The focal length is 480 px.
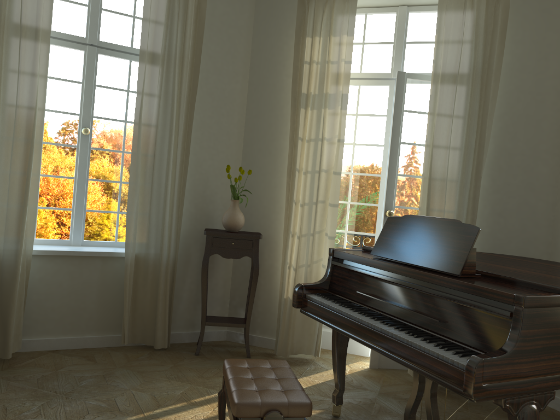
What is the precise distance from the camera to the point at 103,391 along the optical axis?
11.2 feet

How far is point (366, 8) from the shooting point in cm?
474

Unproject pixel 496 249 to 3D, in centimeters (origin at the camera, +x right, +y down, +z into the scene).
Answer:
(182, 33, 409)

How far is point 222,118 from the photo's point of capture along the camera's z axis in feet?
15.4

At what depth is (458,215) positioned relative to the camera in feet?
13.3

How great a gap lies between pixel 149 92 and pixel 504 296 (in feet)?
10.9

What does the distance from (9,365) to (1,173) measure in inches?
58.3

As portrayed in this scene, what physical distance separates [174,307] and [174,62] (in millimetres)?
2254

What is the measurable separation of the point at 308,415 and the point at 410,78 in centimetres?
320

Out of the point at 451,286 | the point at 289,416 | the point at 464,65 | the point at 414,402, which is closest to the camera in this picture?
the point at 289,416

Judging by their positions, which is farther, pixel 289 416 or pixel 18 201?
pixel 18 201

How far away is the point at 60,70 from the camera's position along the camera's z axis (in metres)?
4.34

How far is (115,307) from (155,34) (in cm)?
244

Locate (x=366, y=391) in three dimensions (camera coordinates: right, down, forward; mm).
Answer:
(684, 1440, 3851)

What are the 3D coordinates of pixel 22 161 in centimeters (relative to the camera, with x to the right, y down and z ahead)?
(-200, -38, 377)

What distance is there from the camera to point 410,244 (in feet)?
9.08

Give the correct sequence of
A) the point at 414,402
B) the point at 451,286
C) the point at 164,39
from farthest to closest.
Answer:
the point at 164,39 → the point at 414,402 → the point at 451,286

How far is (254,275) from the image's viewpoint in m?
4.35

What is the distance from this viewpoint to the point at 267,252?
4734 millimetres

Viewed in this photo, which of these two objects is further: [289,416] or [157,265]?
[157,265]

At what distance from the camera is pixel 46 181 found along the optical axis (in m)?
4.35

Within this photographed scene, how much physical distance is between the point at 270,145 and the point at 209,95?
29.6 inches

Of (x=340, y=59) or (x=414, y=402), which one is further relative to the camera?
(x=340, y=59)
